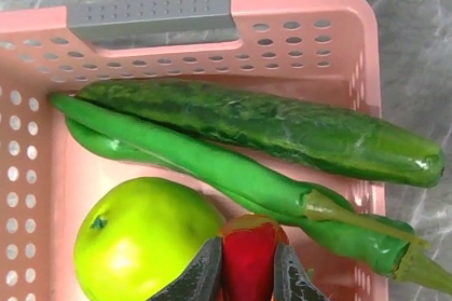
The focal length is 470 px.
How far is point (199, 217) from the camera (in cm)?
22.4
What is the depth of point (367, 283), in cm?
21.4
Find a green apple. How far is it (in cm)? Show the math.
Pixel: (149, 224)
Edge pixels: (84, 292), (188, 188)
Size in the image = sqrt((188 - 84)^2 + (292 - 188)^2) = 147 px
True size ≈ 7.4 cm
Distance = focal length * true size / size in the image = 470 * 7.4 / 147 = 23.7 cm
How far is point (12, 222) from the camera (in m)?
0.264
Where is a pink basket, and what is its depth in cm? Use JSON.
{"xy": [25, 181], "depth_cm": 27.3}
